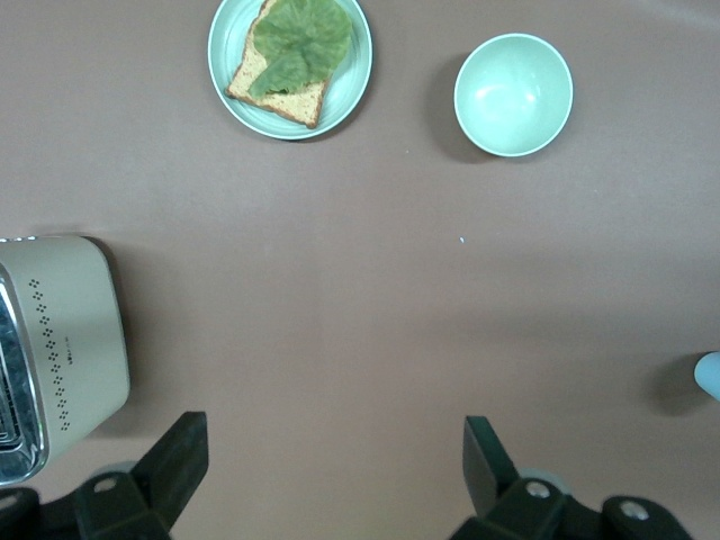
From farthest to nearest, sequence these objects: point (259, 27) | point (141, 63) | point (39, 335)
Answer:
point (141, 63), point (259, 27), point (39, 335)

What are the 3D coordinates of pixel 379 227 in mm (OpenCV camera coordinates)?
(21, -62, 576)

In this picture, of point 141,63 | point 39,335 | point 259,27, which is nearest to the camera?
point 39,335

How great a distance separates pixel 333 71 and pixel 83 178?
1.182 feet

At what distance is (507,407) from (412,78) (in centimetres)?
46.0

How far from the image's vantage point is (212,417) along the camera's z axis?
0.624 meters

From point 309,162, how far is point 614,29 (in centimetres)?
41.0

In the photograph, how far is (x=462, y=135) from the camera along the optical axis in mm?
555

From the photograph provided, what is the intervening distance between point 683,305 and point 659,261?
0.230 feet

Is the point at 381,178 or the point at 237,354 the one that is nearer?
the point at 381,178

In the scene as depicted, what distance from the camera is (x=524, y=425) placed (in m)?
0.613

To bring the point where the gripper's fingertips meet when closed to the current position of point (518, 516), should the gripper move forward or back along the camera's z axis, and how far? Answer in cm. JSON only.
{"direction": "back", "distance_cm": 7.0}

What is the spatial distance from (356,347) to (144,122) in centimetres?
40.7

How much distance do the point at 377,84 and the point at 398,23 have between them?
0.078 meters

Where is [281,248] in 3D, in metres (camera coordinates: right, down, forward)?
(-0.109, -0.036, 0.584)

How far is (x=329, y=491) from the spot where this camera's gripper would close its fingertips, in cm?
53.9

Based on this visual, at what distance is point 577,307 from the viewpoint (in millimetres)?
585

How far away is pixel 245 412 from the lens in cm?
62.1

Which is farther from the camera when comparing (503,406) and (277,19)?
(503,406)

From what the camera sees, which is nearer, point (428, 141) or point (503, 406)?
point (428, 141)

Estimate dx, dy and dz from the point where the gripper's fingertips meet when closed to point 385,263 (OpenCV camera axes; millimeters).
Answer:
(39, -77, 419)

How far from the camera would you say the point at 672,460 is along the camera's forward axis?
2.014ft

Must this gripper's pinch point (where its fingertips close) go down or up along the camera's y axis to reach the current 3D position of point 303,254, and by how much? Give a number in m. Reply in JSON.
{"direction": "up", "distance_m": 0.089}

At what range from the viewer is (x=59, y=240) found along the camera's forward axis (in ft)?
1.729

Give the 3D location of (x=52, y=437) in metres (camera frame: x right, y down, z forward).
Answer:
(-0.328, 0.171, 0.455)

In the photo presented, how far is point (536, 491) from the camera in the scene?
0.103m

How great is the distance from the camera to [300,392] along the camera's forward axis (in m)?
0.614
